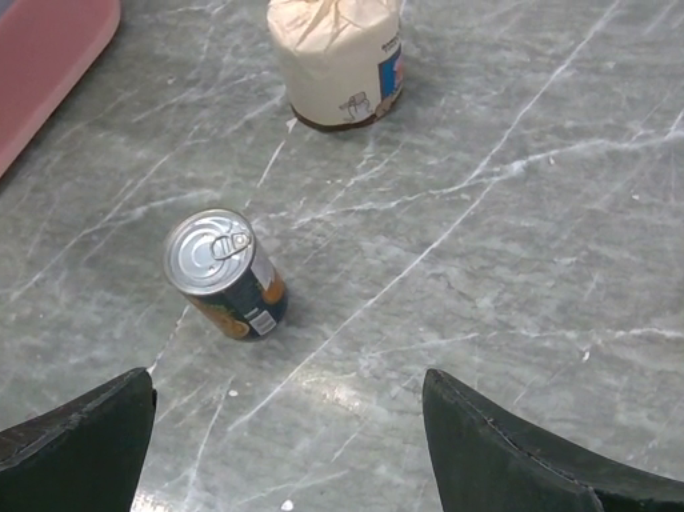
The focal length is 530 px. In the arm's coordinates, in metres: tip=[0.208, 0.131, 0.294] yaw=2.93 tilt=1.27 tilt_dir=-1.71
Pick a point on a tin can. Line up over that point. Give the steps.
Tin can: pixel (219, 267)
Where the gripper would land: (387, 476)
Error right in the picture: about -0.105 m
Error up in the picture: about 0.140 m
Picture right, in the arm's axes = (cos(yaw), sin(yaw)) = (cos(2.93), sin(2.93)) = (-0.978, 0.210)
Picture up, in the arm's axes = (-sin(yaw), cos(yaw)) = (-0.210, -0.978)
Move = error right * picture right + error up * picture up = -0.105 * (-0.978, 0.210) + 0.140 * (-0.210, -0.978) = (0.073, -0.159) m
Target = tip + move = (0.208, 0.131) + (0.073, -0.159) = (0.281, -0.028) m
Length of the move = sqrt(0.073^2 + (-0.159)^2) = 0.175 m
Lined up before the move (within 0.02 m)? 0.175 >= 0.02, so no
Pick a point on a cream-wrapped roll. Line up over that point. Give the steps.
Cream-wrapped roll: pixel (338, 46)
Where the gripper would land: (387, 476)
Error right in the picture: about -0.012 m
Error up in the picture: about 0.339 m
Picture right, in the arm's axes = (cos(yaw), sin(yaw)) = (cos(2.93), sin(2.93)) = (-0.978, 0.210)
Picture up, in the arm's axes = (-sin(yaw), cos(yaw)) = (-0.210, -0.978)
Move = error right * picture right + error up * picture up = -0.012 * (-0.978, 0.210) + 0.339 * (-0.210, -0.978) = (-0.059, -0.334) m
Target = tip + move = (0.208, 0.131) + (-0.059, -0.334) = (0.149, -0.203) m
Length of the move = sqrt((-0.059)^2 + (-0.334)^2) = 0.339 m
Lined up before the move (within 0.02 m)? 0.339 >= 0.02, so no
